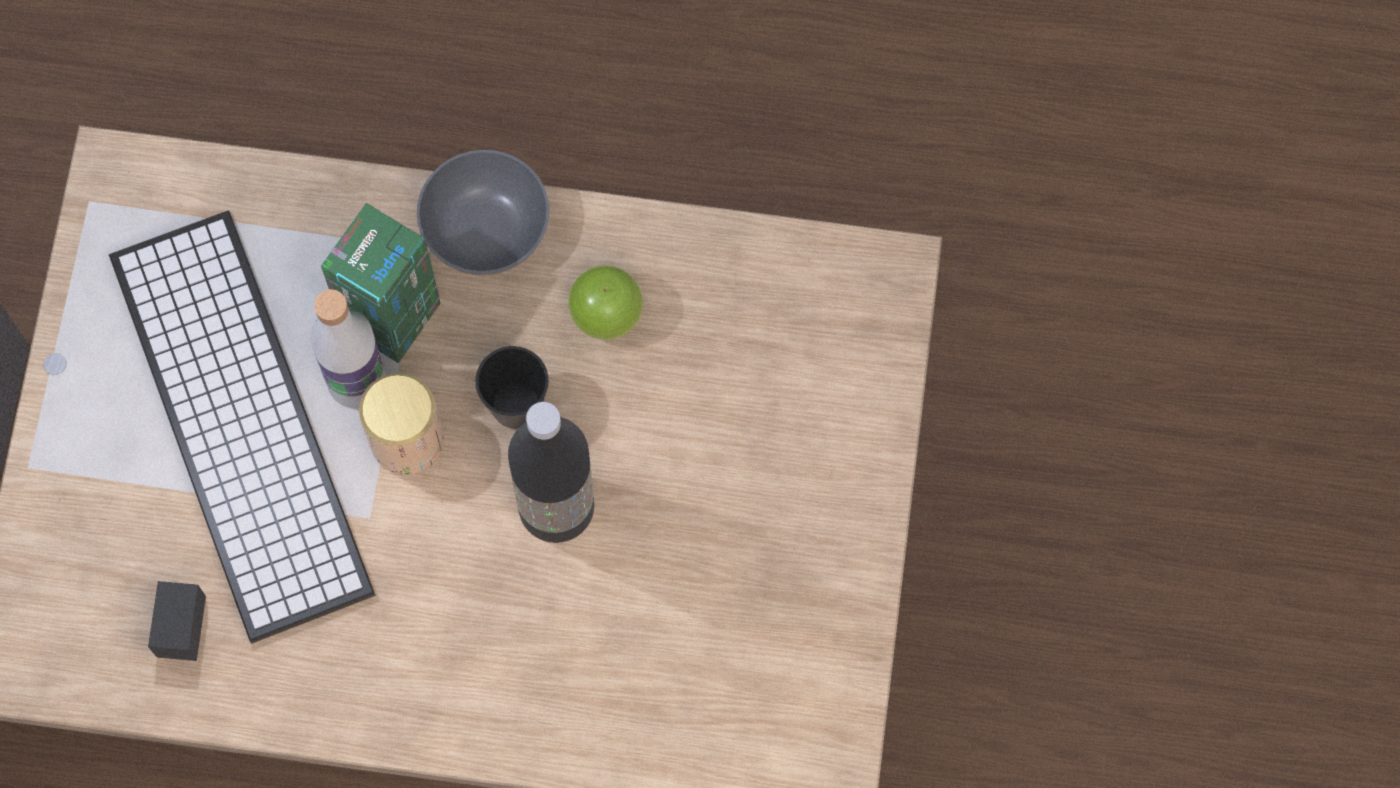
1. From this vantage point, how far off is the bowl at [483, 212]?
~290 cm
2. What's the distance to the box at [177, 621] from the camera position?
~272 cm
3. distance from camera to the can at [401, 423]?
~272 cm
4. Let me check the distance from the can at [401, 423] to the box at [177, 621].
~29 cm
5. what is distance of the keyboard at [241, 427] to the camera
~282 cm
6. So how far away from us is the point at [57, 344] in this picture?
~285 cm
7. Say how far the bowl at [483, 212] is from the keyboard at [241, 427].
~33 cm
